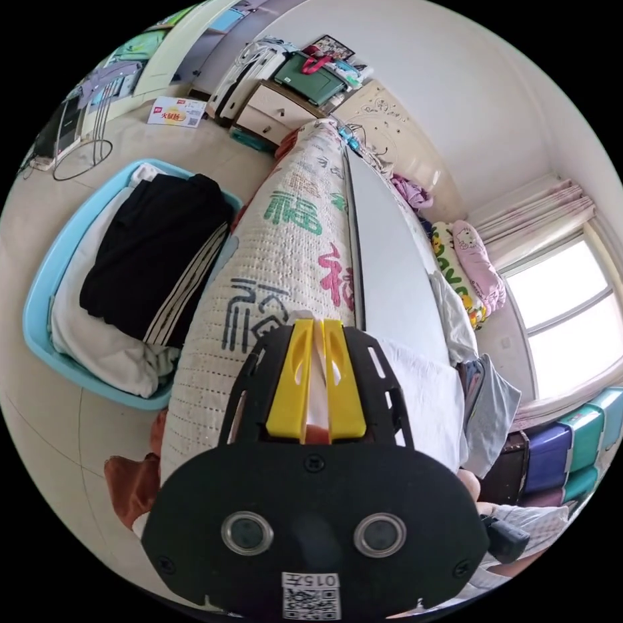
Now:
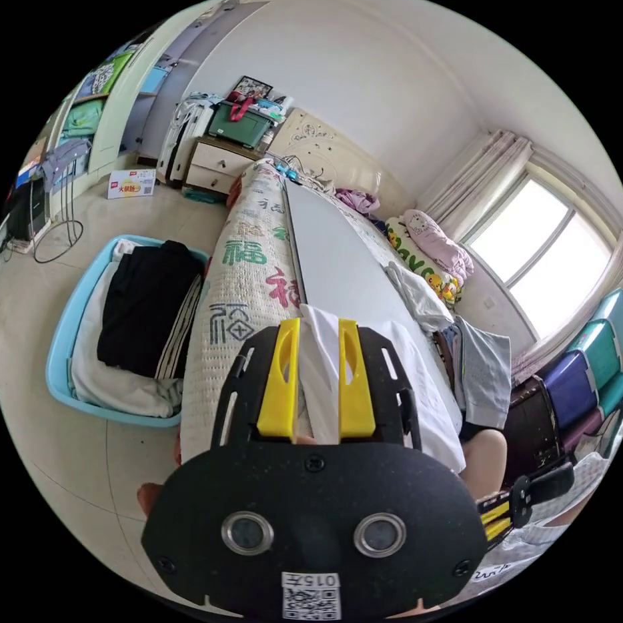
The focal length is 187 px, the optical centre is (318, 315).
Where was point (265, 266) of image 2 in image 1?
[320, 238]
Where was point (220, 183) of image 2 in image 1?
[273, 132]
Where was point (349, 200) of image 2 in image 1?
[404, 189]
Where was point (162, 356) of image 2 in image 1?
[157, 316]
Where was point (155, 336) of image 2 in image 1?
[152, 289]
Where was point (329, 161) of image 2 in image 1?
[394, 143]
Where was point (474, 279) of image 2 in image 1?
[500, 314]
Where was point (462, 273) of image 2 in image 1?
[493, 304]
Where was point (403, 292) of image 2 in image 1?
[443, 310]
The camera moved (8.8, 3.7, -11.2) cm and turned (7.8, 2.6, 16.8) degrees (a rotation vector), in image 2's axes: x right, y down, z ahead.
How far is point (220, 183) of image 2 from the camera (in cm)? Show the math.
Same point in image 1: (273, 132)
Lens distortion: too large to triangulate
Depth ≈ 141.2 cm
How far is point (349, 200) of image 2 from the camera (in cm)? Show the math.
Same point in image 1: (404, 189)
Lens distortion: too large to triangulate
Depth ≈ 214.3 cm
